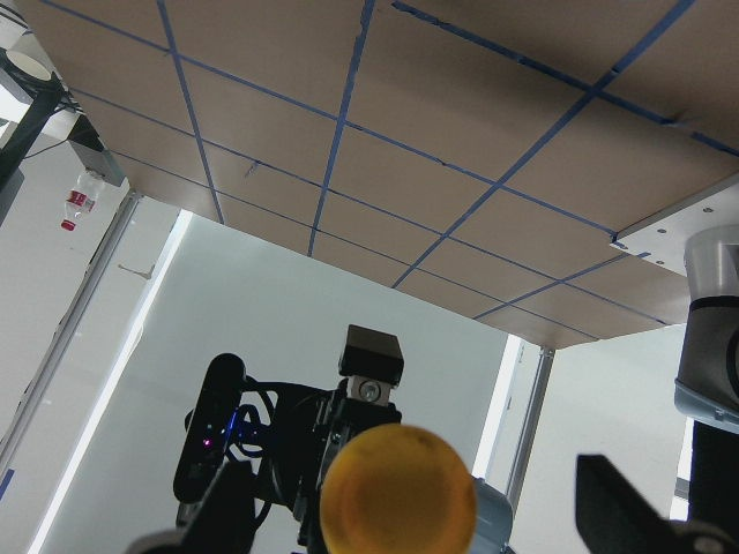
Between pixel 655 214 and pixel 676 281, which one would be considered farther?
pixel 676 281

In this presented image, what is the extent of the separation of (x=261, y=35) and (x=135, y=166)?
2.333 feet

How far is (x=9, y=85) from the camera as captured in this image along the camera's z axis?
1.128m

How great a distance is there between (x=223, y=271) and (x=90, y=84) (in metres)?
1.608

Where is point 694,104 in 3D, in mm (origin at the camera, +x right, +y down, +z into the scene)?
(307, -165, 510)

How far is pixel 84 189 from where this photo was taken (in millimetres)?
1412

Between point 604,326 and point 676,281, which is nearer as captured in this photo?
point 676,281

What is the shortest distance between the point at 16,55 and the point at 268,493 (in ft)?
3.103

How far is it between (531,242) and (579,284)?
6.68 inches

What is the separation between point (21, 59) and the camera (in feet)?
2.985

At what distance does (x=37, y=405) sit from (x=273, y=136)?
3.187 feet

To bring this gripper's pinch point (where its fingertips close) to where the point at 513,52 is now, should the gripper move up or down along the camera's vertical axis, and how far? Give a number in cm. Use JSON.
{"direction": "up", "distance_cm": 27.8}

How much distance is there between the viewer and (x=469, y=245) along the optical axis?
39.73 inches

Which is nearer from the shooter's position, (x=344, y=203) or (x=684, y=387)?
(x=684, y=387)

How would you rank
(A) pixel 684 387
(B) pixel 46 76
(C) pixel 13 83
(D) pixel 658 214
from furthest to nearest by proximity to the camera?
(C) pixel 13 83 > (B) pixel 46 76 > (D) pixel 658 214 > (A) pixel 684 387

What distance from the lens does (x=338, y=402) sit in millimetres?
247

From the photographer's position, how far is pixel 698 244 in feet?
2.260

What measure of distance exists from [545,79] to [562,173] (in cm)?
17.5

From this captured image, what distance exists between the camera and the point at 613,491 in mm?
124

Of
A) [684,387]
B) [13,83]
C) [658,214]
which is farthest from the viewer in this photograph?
[13,83]

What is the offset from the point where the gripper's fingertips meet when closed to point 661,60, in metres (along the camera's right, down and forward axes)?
(0.245, -0.250, 0.316)

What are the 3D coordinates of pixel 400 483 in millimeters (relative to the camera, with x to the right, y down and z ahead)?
(7, 50, 131)

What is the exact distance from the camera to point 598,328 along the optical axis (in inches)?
47.47

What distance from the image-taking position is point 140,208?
139.0cm

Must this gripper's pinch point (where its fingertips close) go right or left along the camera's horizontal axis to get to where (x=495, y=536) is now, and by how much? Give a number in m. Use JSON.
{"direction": "right", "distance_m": 0.084}

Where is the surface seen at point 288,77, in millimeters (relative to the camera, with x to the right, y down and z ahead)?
(-108, -256, 690)

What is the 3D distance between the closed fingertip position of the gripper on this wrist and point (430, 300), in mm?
1291
